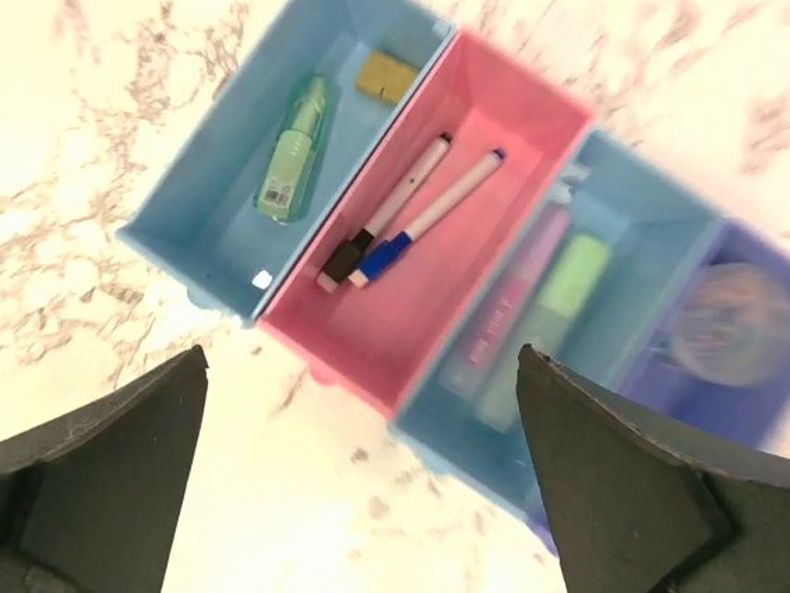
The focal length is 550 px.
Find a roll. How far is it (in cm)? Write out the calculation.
Pixel: (733, 320)
Edges: (708, 381), (763, 271)
Apparent size = √((763 − 708)² + (381 − 271)²) = 123 px
True size ≈ 5.8 cm
Distance = focal length × true size ÷ apparent size = 550 × 5.8 ÷ 123 = 25.9 cm
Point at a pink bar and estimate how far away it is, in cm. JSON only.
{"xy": [510, 293], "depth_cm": 29.7}
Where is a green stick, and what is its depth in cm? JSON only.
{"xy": [289, 154], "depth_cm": 30.2}
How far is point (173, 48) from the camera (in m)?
0.323
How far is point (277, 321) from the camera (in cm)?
25.6
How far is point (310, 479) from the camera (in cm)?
31.4
